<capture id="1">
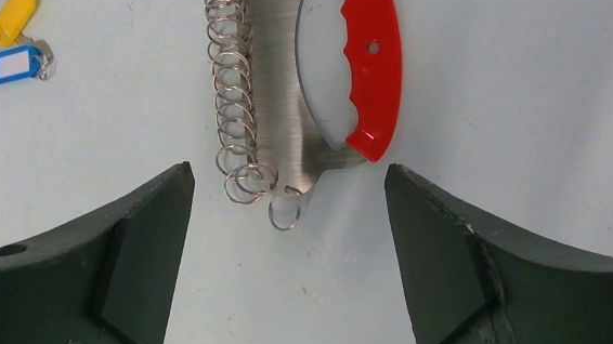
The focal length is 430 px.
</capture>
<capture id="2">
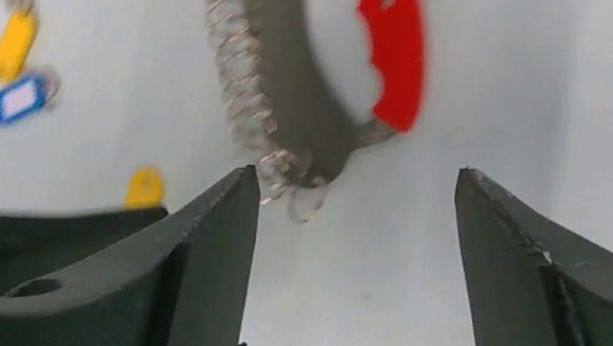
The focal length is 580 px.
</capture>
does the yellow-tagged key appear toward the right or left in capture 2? left
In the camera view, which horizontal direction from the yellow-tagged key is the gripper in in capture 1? right
